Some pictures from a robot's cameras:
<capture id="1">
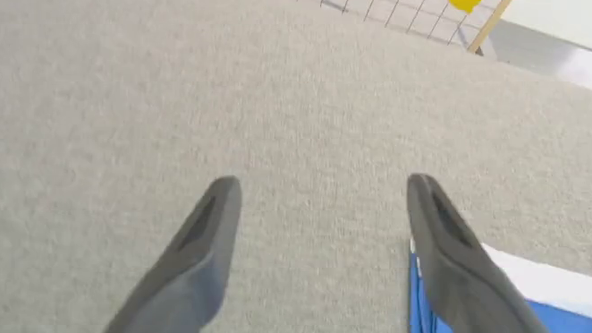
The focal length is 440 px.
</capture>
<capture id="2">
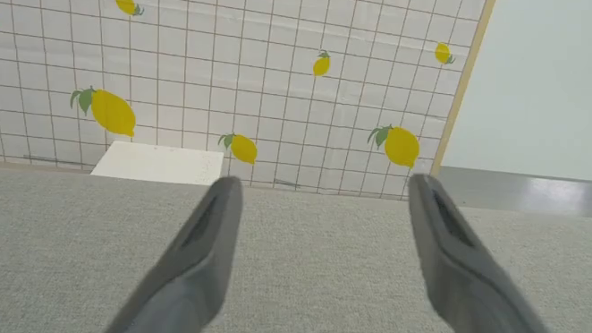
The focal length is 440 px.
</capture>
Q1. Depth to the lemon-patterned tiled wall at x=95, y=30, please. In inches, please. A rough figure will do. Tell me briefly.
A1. Looks like 30in.

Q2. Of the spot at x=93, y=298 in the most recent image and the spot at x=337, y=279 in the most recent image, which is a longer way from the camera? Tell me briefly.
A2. I think the spot at x=337, y=279 in the most recent image.

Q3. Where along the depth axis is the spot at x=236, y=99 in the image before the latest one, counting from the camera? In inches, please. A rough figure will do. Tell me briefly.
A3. It's about 11in away.

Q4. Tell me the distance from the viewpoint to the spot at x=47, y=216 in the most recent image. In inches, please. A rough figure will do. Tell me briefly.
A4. About 13in from the camera.

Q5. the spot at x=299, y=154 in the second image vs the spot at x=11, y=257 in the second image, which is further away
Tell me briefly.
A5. the spot at x=299, y=154 in the second image

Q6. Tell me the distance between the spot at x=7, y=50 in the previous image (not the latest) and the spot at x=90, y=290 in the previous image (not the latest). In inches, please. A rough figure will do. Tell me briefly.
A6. It comes to 6in.

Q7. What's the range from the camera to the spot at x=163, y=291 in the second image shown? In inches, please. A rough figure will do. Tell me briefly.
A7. Its depth is about 3in.

